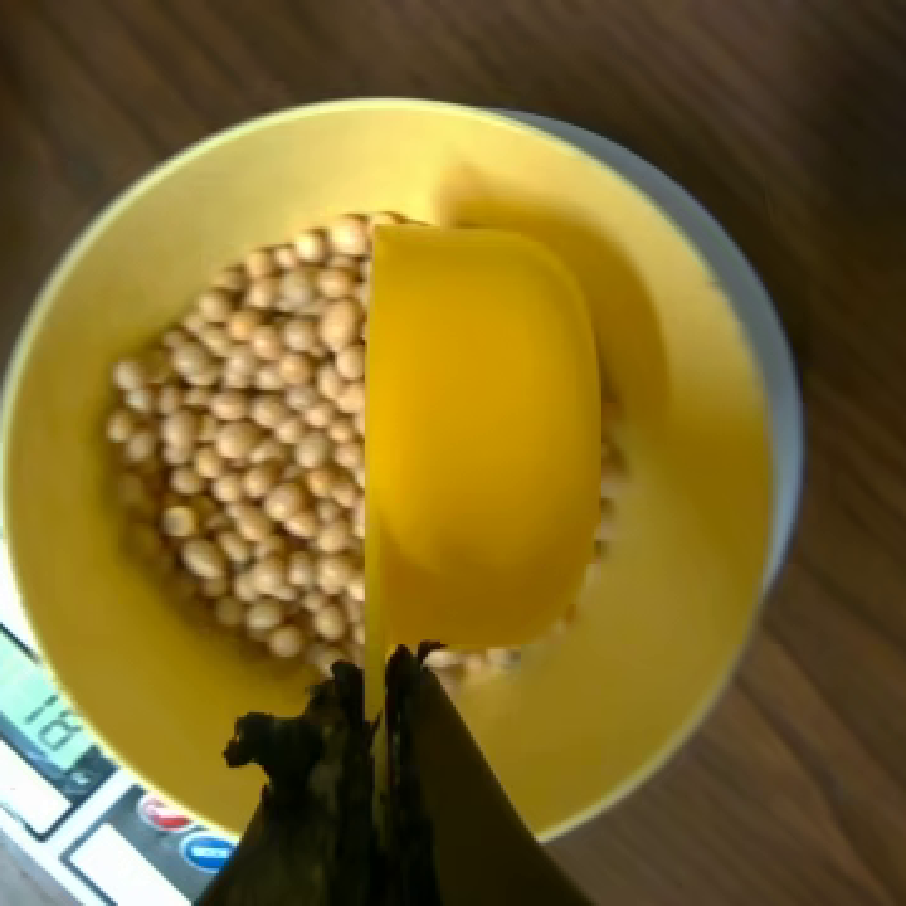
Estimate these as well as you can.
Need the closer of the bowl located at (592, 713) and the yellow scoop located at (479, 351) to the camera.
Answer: The yellow scoop, by the look of it.
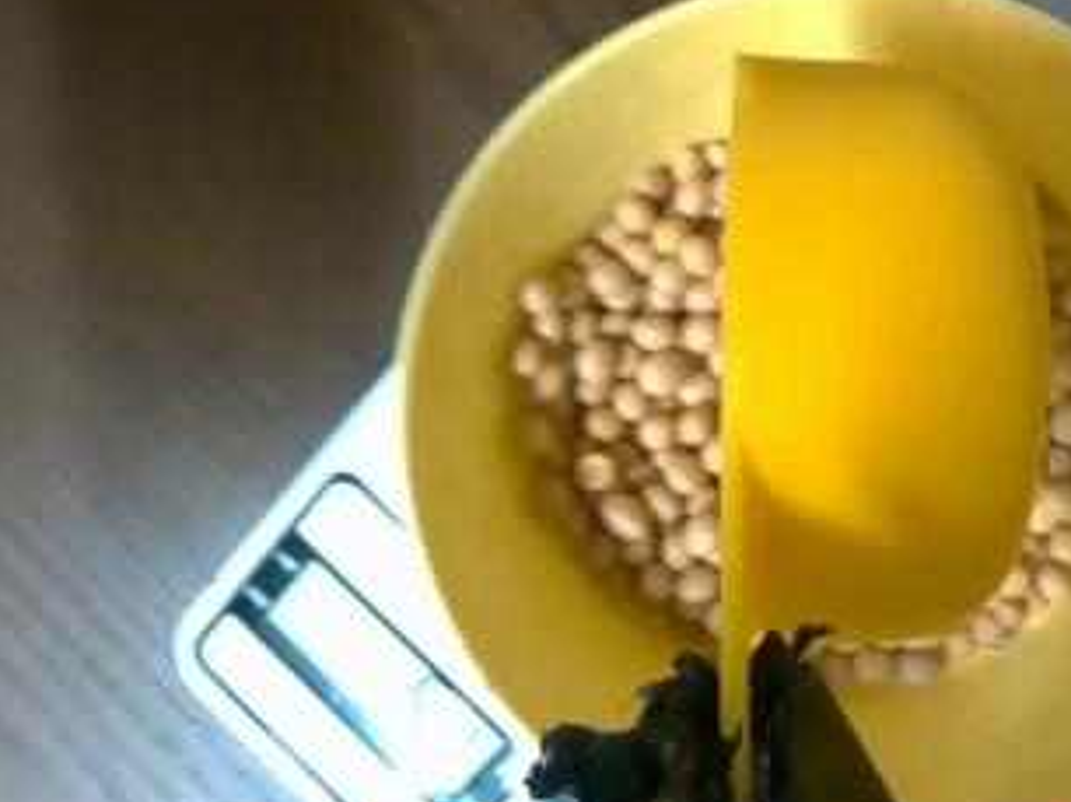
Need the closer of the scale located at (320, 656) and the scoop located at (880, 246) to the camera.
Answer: The scoop, by the look of it.
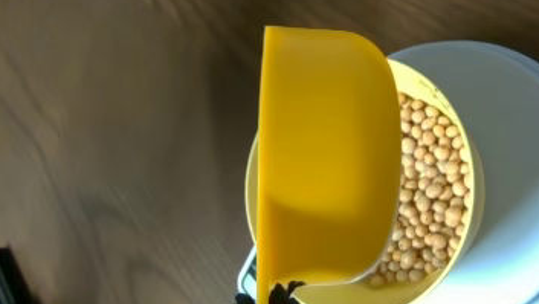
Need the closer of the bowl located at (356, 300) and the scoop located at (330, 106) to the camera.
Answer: The scoop, by the look of it.
